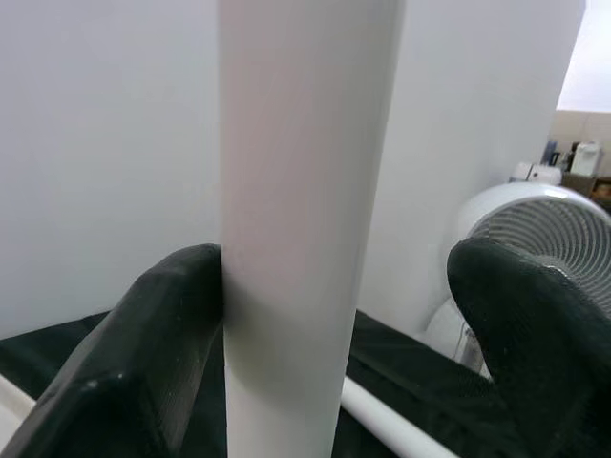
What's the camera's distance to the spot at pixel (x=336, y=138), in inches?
2.8

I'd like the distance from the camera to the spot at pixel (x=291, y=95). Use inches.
2.7

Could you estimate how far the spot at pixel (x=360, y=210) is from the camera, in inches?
3.1

